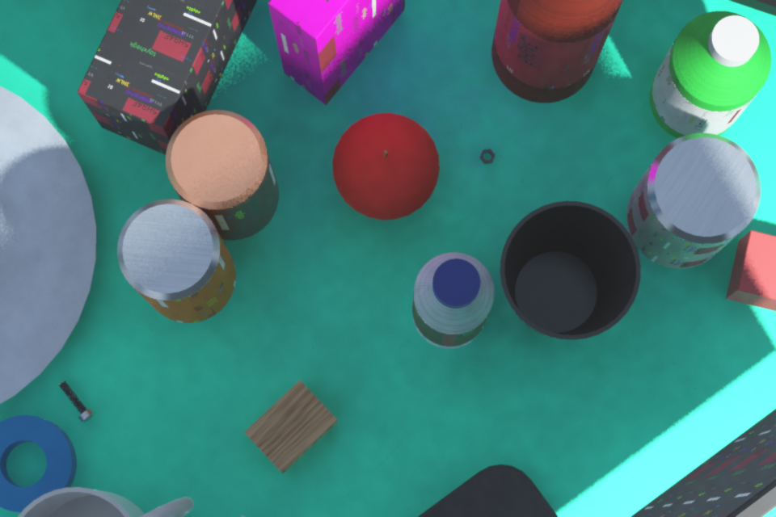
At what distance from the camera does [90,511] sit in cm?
117.6

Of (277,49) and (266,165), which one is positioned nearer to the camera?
(266,165)

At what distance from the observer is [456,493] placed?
117.2 cm

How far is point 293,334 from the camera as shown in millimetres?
1200

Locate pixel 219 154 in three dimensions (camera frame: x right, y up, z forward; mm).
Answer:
(-109, 67, 1097)

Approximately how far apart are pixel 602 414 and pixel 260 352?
0.244 metres

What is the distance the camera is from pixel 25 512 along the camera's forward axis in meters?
1.101

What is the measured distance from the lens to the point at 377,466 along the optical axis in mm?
1185

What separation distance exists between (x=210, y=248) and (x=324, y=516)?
219 mm

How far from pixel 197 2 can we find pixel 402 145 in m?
0.168

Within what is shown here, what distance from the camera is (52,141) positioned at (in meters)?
1.206

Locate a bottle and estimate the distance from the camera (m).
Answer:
(452, 300), 1.064 m

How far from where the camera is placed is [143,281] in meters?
1.083

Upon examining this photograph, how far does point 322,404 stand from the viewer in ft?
3.841

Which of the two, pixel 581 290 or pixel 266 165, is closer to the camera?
pixel 266 165

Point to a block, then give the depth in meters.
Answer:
[291, 426], 1.168 meters

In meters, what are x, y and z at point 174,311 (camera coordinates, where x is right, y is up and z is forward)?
(-0.143, -0.035, 1.137)

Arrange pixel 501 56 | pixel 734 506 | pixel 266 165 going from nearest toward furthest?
1. pixel 734 506
2. pixel 266 165
3. pixel 501 56

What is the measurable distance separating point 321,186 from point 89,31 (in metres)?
0.205
